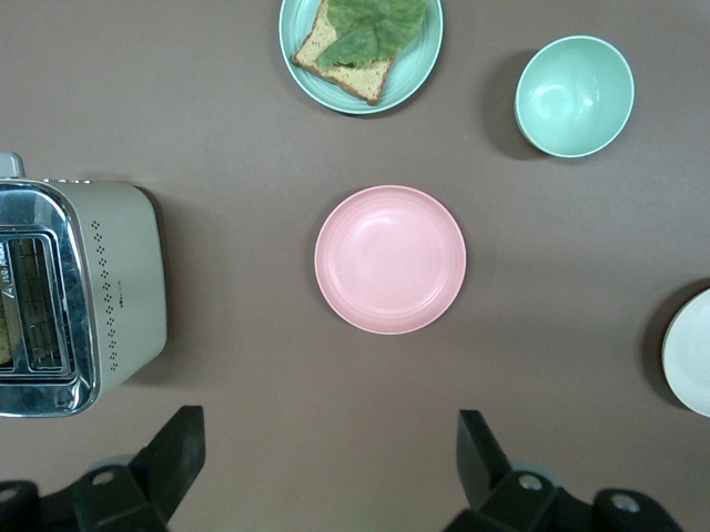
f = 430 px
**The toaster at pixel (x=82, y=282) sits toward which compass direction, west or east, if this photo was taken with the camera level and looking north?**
West.

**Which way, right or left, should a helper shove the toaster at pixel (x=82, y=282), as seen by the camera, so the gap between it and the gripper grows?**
Left.

